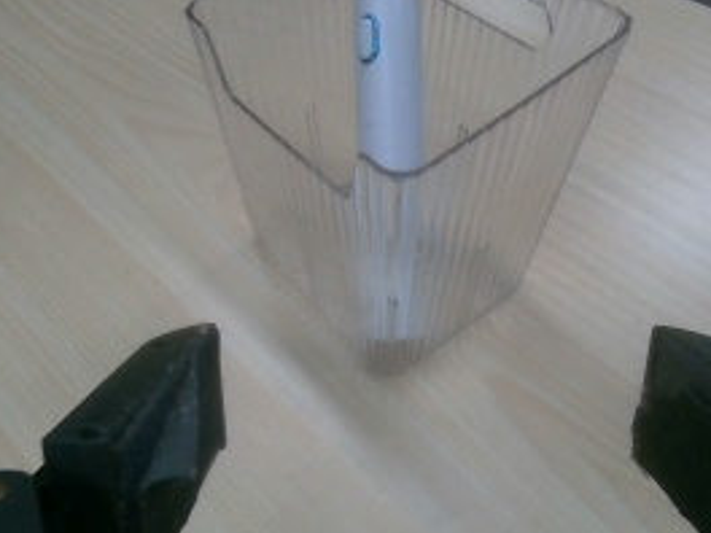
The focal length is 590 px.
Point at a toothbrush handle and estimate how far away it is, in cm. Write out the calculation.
Location: (386, 76)
Endpoints: (359, 83), (421, 83)
Size in pixels = 421 - 359 = 62 px
Physical size: about 2.2 cm
Distance = focal length * physical size / size in pixels = 590 * 2.2 / 62 = 20.9 cm
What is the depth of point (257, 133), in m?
0.19
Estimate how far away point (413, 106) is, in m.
0.20
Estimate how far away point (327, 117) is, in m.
0.25
